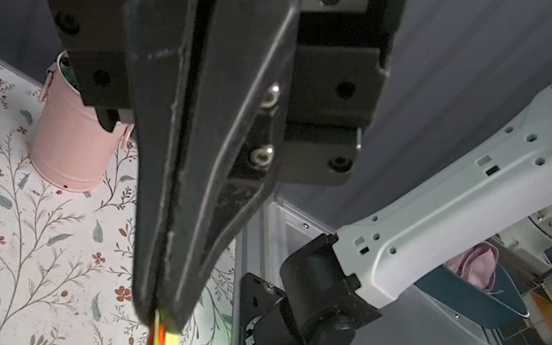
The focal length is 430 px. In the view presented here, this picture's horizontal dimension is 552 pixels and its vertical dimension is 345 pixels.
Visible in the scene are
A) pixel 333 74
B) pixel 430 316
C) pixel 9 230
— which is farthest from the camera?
pixel 430 316

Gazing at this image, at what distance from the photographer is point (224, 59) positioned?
11.9cm

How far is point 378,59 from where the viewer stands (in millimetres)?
151

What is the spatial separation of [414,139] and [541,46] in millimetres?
164

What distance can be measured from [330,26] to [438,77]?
22.51 inches

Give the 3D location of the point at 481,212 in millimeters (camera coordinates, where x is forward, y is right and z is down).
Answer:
(393, 151, 33)

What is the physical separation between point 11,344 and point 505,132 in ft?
1.40

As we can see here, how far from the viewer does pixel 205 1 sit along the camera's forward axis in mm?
132

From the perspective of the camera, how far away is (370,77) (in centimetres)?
15.2

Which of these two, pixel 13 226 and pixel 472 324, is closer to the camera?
pixel 13 226

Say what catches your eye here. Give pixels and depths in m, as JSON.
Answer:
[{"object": "orange paperclip", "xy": [155, 344], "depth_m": 0.092}, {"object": "pink cup", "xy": [71, 141], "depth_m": 0.432}]

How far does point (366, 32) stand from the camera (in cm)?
15.1

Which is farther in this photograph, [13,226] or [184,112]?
[13,226]

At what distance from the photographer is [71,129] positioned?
0.42m

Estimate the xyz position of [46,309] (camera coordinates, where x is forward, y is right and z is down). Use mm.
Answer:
(348, -206, 114)

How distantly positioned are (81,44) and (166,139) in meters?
0.06

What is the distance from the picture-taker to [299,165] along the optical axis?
164 millimetres

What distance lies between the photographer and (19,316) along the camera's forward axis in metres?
0.33
